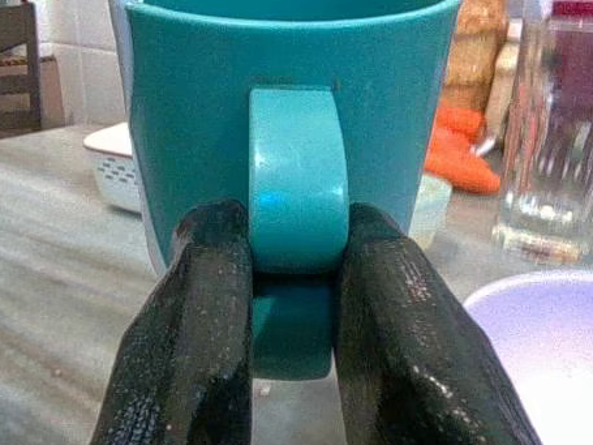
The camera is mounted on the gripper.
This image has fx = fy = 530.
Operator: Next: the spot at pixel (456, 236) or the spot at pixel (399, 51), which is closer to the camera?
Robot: the spot at pixel (399, 51)
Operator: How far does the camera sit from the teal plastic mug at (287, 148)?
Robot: 82 millimetres
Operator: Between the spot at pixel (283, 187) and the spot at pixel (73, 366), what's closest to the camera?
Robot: the spot at pixel (283, 187)
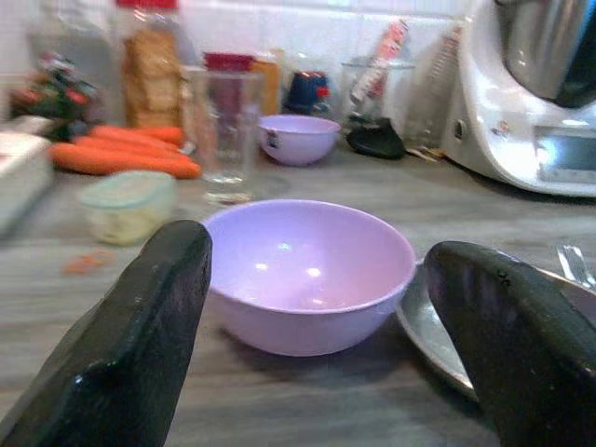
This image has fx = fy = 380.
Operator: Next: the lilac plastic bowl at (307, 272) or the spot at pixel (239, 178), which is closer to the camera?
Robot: the lilac plastic bowl at (307, 272)
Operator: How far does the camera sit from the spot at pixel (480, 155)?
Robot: 551 millimetres
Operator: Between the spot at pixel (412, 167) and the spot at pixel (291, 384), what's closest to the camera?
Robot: the spot at pixel (291, 384)
